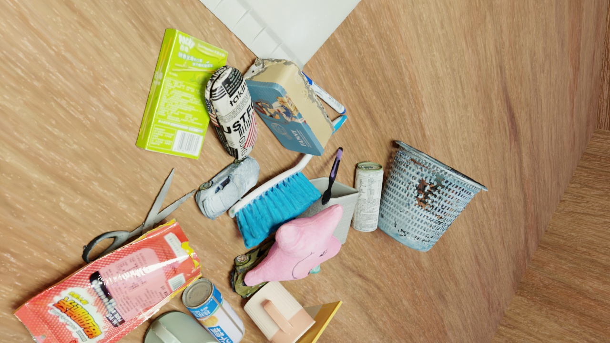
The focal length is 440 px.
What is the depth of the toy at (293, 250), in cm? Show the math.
Endpoints: (244, 278), (341, 243)
Physical size ≈ 17.2 cm
Size in pixels = √((341 - 244)² + (278 - 243)²) = 103 px
Depth = focal length × physical size / size in pixels = 440 × 17.2 / 103 = 73.5 cm
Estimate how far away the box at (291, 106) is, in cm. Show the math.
Endpoints: (255, 59), (323, 153)
Physical size ≈ 18.3 cm
Size in pixels = √((323 - 255)² + (153 - 59)²) = 116 px
Depth = focal length × physical size / size in pixels = 440 × 18.3 / 116 = 69.4 cm
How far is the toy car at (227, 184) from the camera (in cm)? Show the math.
Endpoints: (199, 208), (258, 165)
Physical size ≈ 11.5 cm
Size in pixels = √((258 - 199)² + (208 - 165)²) = 73 px
Depth = focal length × physical size / size in pixels = 440 × 11.5 / 73 = 69.3 cm
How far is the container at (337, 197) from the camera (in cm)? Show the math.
Endpoints: (357, 190), (340, 243)
Physical size ≈ 10.5 cm
Size in pixels = √((357 - 340)² + (243 - 190)²) = 56 px
Depth = focal length × physical size / size in pixels = 440 × 10.5 / 56 = 82.5 cm
